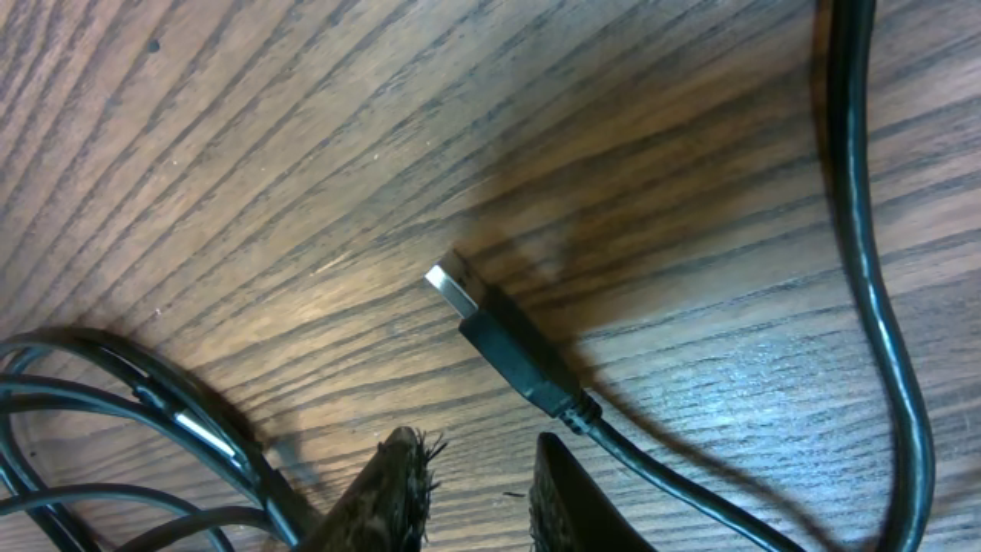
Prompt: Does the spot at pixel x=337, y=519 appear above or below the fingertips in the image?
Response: The spot at pixel x=337, y=519 appears below the fingertips in the image.

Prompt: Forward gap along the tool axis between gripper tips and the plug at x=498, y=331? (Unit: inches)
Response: Moving straight along its axis, the tool tip reaches the level of the plug at x=498, y=331 after 0.7 inches.

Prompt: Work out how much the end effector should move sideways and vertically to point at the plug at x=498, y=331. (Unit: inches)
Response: For the TCP to aim directly at the plug at x=498, y=331, the required in-plane correction is 0.1 inches to the right and 0.7 inches up.

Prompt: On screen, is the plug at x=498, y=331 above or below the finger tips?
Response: In the 2D image, the plug at x=498, y=331 is above the finger tips.

